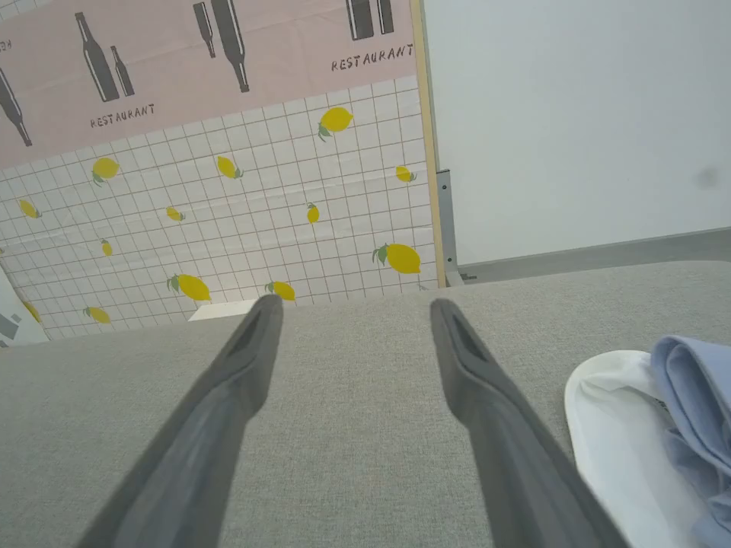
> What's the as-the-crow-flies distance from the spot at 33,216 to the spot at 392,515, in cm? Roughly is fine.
About 116 cm apart.
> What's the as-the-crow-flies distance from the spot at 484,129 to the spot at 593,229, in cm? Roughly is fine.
About 41 cm apart.
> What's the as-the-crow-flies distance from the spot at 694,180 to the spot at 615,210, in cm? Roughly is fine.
About 19 cm apart.
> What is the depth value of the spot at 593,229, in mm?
It's 1034 mm away.
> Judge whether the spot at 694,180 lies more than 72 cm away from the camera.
yes
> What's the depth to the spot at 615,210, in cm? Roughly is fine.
Roughly 101 cm from the viewpoint.
